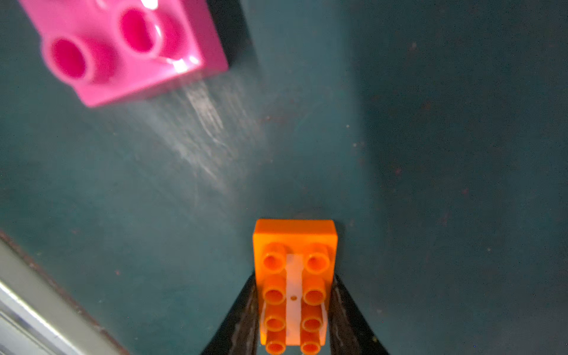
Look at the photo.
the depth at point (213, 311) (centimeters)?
It's 10.3 cm away.
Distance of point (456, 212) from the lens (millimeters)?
Estimated at 80 mm.
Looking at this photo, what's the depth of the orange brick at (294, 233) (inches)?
It's roughly 3.0 in from the lens.
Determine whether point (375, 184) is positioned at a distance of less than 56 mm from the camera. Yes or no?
no
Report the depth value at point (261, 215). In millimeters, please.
About 81 mm from the camera.
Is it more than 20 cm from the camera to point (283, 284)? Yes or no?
no
